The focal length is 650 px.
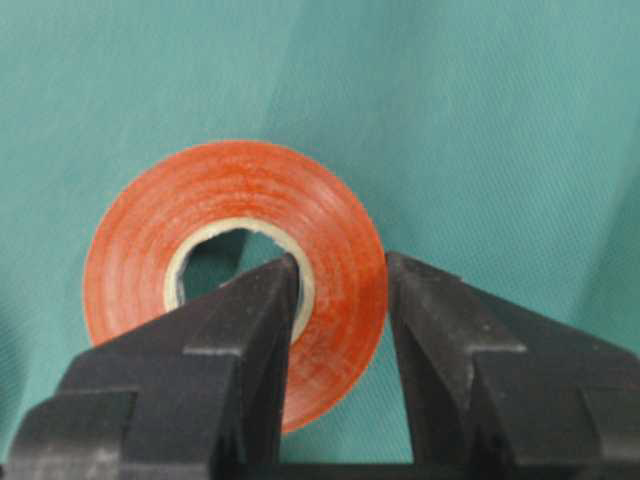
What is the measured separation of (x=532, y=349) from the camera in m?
0.088

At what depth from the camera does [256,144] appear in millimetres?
146

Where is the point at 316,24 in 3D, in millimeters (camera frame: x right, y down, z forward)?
(0, -62, 178)

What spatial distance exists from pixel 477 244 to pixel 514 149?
2.9 centimetres

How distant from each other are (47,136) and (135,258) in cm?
5.1

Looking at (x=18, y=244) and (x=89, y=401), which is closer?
(x=89, y=401)

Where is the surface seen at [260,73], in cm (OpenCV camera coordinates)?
(-1.5, -4.8, 17.7)

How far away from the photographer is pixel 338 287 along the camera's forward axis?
151mm

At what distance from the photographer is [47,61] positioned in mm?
170

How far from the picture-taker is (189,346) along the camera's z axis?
0.092 m

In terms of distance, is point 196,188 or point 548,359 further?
point 196,188

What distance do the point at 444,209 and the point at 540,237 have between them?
30 mm

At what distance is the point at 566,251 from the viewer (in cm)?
19.0

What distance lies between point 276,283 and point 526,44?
11.0 cm

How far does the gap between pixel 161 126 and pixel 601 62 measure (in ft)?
0.416

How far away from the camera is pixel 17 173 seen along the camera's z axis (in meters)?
0.170

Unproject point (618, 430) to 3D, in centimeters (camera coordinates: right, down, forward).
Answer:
(3.6, 2.1, 7.7)

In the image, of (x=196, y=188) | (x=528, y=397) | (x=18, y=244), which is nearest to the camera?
(x=528, y=397)

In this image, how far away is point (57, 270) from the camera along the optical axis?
17.3 centimetres

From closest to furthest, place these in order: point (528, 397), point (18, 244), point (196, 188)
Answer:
point (528, 397) < point (196, 188) < point (18, 244)

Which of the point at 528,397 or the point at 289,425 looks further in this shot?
the point at 289,425

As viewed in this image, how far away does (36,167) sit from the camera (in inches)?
6.72
